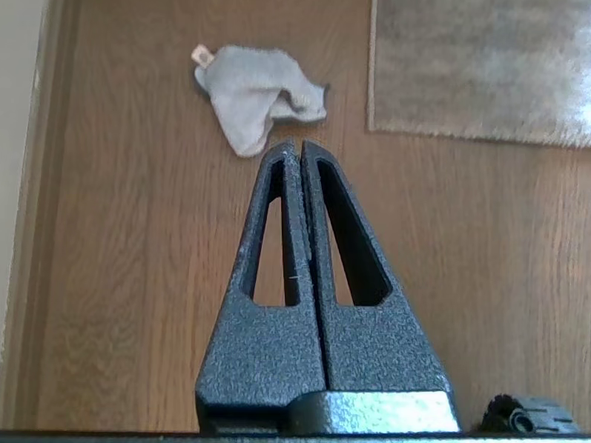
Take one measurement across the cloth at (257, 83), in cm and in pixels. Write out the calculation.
Actual span ~ 12.0 cm
Edge pixels: (213, 107), (297, 63)
Apparent span = sqrt((297 - 213)**2 + (107 - 63)**2) = 95 px
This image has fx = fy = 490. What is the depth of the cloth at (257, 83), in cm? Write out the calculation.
Depth = focal length * actual span / apparent span = 490 * 12.0 / 95 = 61.9 cm
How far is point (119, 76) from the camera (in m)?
0.650
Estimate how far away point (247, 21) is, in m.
0.660
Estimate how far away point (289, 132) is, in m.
0.643
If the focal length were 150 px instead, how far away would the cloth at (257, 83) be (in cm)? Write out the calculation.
Depth = focal length * actual span / apparent span = 150 * 12.0 / 95 = 18.9 cm
